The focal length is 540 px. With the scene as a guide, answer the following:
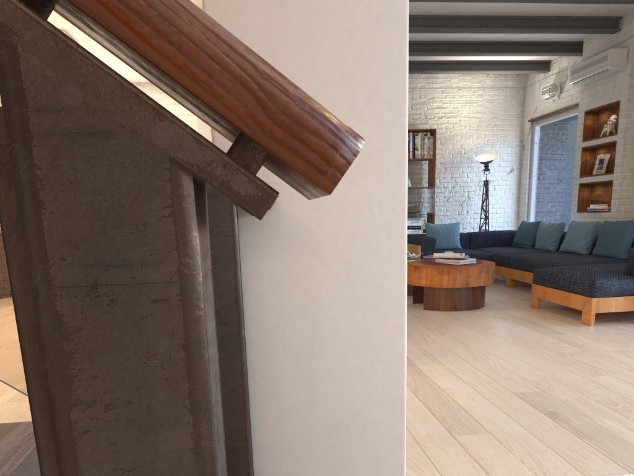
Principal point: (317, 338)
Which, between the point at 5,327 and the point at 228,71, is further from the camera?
the point at 5,327

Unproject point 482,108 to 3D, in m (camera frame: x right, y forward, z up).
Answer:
(2.64, 8.59, 3.67)

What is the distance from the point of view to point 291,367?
134cm

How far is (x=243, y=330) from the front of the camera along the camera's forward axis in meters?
1.20

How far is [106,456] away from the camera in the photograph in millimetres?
305

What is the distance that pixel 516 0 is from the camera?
16.8 ft

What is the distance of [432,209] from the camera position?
8.53 metres

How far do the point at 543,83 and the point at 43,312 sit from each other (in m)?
9.35

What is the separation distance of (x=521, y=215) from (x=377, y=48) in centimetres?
851

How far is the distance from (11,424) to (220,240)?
2.83ft

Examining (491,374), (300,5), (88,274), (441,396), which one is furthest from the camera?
(491,374)

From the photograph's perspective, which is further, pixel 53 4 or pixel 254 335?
pixel 254 335

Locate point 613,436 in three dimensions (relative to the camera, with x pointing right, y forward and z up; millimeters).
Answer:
(1312, 2385, -430)

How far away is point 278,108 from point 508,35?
7.66 m

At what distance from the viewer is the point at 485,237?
8.01 meters

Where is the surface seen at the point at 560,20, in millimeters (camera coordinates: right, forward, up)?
(2732, 6052, 3561)

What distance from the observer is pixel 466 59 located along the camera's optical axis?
7.65 meters

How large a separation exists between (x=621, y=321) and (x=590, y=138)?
3.42 metres

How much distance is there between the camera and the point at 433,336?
434 cm

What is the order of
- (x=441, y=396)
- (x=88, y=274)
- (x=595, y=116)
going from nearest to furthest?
(x=88, y=274) < (x=441, y=396) < (x=595, y=116)

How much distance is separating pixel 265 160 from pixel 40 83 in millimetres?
125

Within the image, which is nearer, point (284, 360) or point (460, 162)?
point (284, 360)

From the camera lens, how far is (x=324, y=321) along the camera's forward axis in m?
1.32
